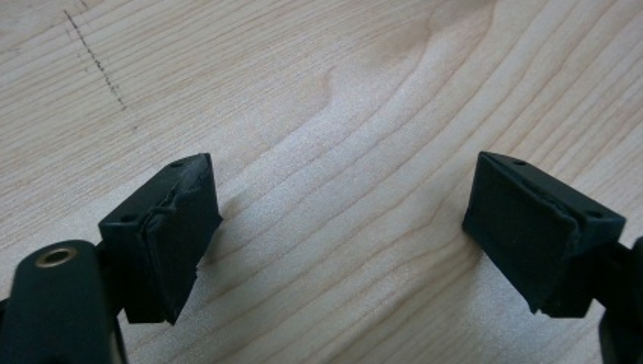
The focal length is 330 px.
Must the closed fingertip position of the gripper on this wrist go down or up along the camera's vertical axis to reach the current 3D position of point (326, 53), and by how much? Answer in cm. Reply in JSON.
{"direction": "up", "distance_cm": 4.7}

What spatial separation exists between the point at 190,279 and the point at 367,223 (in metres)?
0.05

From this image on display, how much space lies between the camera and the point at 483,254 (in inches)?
3.90

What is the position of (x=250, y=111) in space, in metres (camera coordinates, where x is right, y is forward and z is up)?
(-0.026, 0.120, 0.026)

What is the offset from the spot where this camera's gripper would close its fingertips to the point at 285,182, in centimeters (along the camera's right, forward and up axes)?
(-1.6, 0.1, -0.5)

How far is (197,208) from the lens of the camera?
0.268 feet

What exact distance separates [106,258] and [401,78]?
11.1 cm

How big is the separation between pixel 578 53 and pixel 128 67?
180 millimetres

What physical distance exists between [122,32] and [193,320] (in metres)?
0.12

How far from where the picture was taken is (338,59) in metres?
0.13

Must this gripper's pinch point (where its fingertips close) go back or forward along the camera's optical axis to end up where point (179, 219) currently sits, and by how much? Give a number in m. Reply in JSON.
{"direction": "back", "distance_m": 0.035}

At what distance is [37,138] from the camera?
0.11m

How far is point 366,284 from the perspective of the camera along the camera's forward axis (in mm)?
95

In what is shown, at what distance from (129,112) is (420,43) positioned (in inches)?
4.57

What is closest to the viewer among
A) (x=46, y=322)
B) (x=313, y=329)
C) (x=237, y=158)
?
(x=46, y=322)

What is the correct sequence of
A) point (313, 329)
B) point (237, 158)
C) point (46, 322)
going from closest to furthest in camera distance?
point (46, 322) < point (313, 329) < point (237, 158)

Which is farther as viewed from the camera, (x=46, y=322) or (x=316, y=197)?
(x=316, y=197)

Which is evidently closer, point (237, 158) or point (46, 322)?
point (46, 322)

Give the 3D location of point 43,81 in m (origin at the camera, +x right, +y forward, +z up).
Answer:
(-0.106, 0.125, 0.039)

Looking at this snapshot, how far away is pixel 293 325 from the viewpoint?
9.1 cm

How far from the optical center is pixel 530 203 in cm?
7.2

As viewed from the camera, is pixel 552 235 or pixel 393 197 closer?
pixel 552 235

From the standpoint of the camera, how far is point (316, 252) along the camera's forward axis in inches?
3.91

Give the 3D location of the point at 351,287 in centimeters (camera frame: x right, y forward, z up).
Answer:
(0.8, 9.5, -3.0)

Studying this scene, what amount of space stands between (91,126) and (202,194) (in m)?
0.07

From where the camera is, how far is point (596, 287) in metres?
0.06

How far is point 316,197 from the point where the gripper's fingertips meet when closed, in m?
0.01
